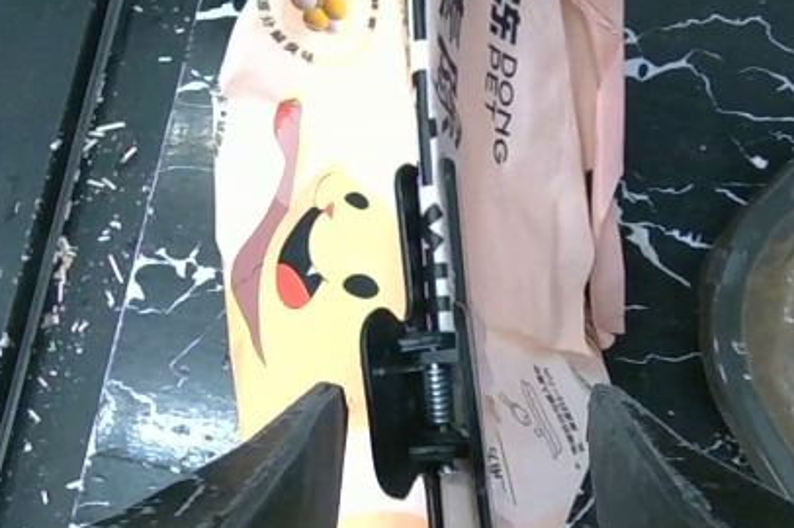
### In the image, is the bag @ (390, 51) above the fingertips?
Yes.

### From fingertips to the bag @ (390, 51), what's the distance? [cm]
Something like 12 cm.

